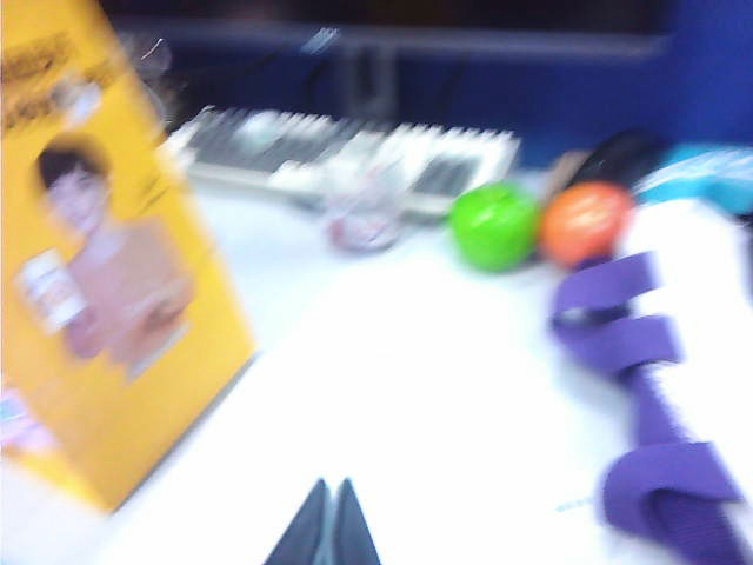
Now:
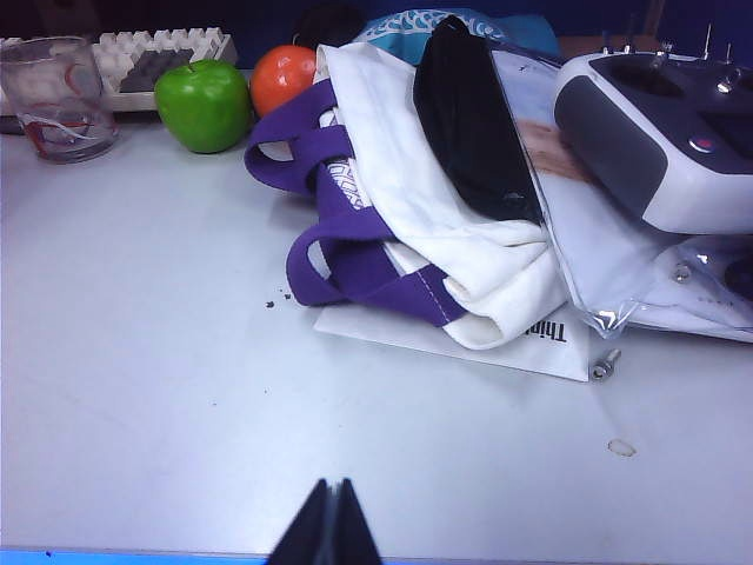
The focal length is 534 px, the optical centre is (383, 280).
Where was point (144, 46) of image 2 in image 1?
[437, 145]
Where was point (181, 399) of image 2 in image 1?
out of view
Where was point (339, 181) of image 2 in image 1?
[665, 392]
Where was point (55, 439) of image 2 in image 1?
out of view
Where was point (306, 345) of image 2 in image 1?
out of view
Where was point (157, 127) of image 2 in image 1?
[436, 228]
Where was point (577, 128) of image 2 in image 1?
out of view
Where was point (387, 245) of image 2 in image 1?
[730, 506]
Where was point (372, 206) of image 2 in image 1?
[711, 442]
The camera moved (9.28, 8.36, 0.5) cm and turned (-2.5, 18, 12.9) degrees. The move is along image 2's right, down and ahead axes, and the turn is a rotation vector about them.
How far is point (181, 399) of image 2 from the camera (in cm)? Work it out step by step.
In image 1: out of view, so can't triangulate
Depth: about 26.7 cm
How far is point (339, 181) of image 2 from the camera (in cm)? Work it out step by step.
In image 1: (665, 392)
Lens distortion: small
With the camera's turn undone = (665, 392) rotated by (2.5, -18, -12.9) degrees = (489, 317)
Parallax in x = 489 - 339 = 150 px
Pixels from centre = 489 - 383 = 106 px
Depth = (focal length * move right - pixels from centre * move ahead) / parallax = (534 * 9.28 - 106 * 0.5) / 150 = (4955.52 - 53) / 150 = 4902.52 / 150 = 32.7 cm
